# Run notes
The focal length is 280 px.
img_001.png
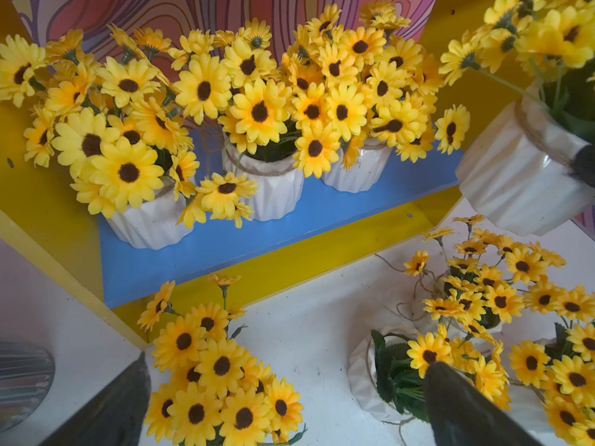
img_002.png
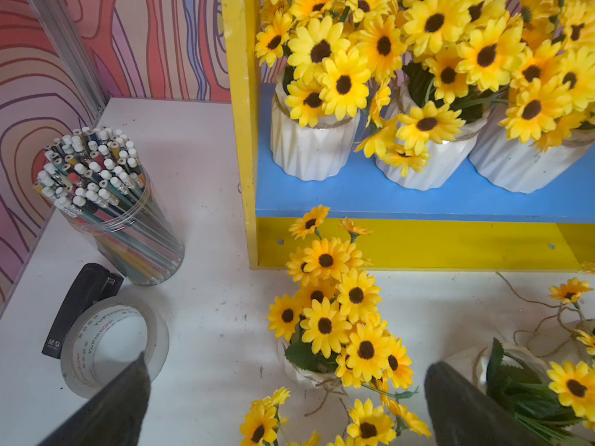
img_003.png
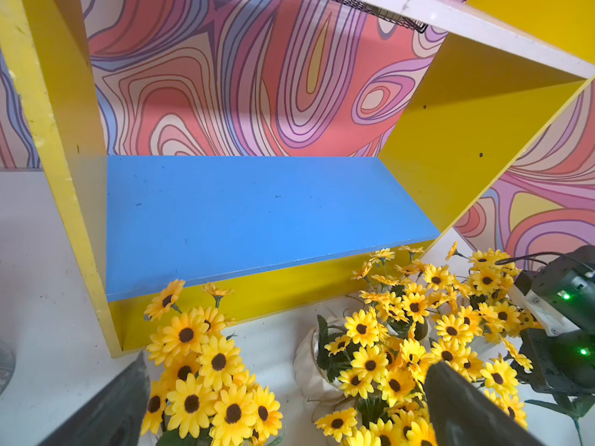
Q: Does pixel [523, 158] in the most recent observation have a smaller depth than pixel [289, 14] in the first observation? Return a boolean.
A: False
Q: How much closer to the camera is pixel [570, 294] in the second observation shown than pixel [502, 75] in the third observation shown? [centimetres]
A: 9.1 cm.
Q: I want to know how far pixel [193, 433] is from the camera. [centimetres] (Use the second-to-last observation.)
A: 30.5 cm.
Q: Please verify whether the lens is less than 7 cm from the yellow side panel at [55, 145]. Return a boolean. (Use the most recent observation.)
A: False
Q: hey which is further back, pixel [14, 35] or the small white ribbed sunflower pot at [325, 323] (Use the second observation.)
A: Pixel [14, 35].
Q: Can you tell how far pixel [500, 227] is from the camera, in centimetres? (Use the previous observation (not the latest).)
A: 46.9 cm.
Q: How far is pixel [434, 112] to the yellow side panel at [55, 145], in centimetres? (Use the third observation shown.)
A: 52.2 cm.
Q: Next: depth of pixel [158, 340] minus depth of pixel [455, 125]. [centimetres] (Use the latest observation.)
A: -21.5 cm.
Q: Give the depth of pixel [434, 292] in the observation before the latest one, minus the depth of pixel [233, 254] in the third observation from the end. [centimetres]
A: 12.6 cm.
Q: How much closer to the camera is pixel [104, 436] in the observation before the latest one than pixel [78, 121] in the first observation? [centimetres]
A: 8.7 cm.
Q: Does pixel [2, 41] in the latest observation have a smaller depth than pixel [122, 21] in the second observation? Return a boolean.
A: True
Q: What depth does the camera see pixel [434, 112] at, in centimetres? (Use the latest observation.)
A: 49.1 cm.
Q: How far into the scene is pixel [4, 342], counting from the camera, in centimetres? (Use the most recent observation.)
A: 31.5 cm.
